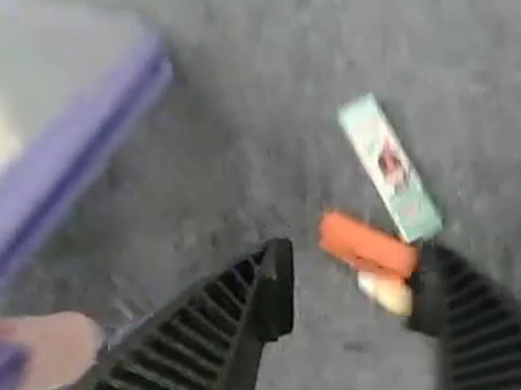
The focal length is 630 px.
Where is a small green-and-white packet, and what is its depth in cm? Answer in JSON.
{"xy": [389, 169], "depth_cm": 24.8}
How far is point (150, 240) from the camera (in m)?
0.246
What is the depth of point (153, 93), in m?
0.248
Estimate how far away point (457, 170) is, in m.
0.268
